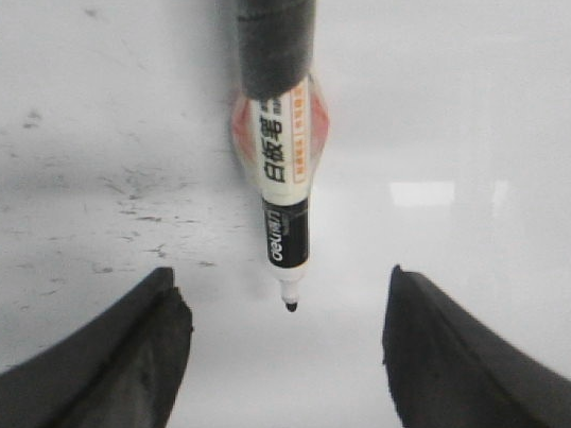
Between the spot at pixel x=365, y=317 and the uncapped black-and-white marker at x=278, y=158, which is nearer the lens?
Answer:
the uncapped black-and-white marker at x=278, y=158
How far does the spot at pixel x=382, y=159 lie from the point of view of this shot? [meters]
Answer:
0.178 m
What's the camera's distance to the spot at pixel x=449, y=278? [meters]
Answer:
0.222 m
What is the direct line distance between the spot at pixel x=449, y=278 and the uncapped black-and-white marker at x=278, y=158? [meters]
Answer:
0.113 m
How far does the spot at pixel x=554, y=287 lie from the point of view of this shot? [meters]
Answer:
0.229 m
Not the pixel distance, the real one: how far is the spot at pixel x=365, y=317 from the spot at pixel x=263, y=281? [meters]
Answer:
0.052 m
